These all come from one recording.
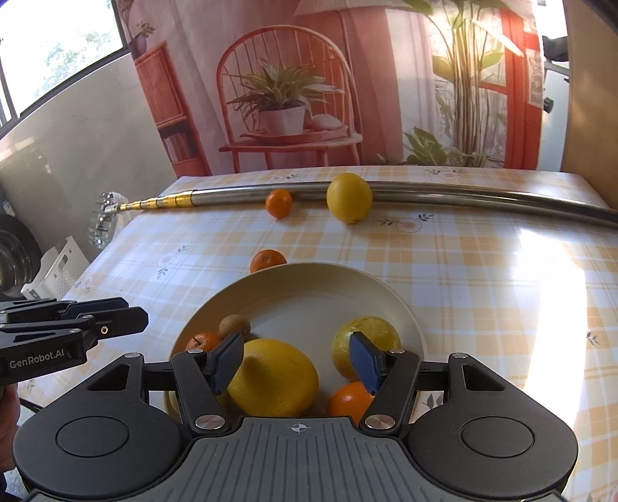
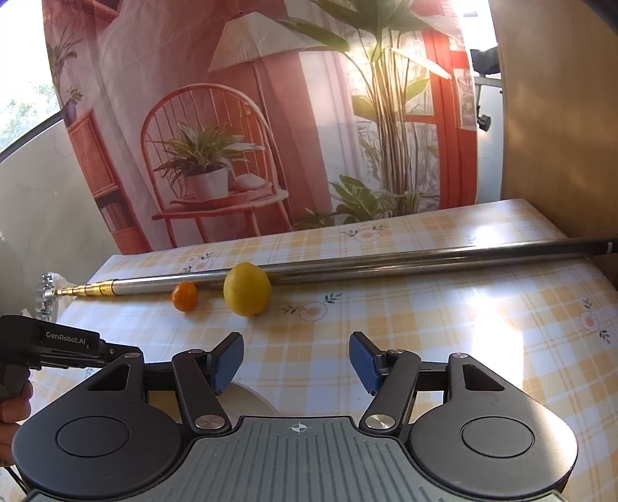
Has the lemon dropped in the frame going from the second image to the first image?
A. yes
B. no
B.
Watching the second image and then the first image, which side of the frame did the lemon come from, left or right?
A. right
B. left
B.
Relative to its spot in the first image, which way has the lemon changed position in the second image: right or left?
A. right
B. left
B.
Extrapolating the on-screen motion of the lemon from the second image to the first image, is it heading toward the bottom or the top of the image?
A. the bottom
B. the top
B.
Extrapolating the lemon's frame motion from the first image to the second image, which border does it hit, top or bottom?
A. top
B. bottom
B.
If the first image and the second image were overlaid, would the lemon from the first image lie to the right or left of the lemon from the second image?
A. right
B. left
A.
